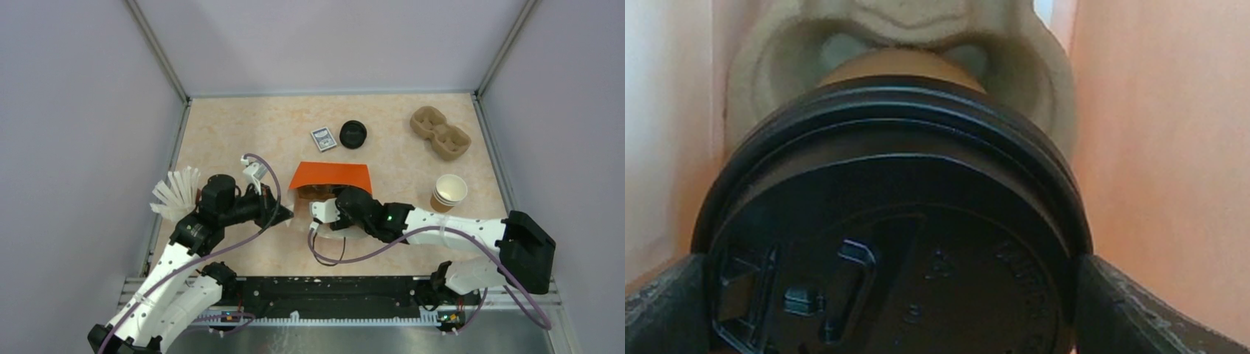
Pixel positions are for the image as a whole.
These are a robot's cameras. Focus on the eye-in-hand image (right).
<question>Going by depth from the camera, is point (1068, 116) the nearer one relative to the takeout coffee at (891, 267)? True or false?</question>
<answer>false</answer>
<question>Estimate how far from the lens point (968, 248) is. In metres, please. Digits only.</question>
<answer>0.133</answer>
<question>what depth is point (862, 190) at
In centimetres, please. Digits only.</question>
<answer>12.7</answer>
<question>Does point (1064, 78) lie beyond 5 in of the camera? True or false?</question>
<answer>true</answer>
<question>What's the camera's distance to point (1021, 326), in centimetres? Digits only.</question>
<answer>14.2</answer>
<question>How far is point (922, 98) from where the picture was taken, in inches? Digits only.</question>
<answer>5.3</answer>
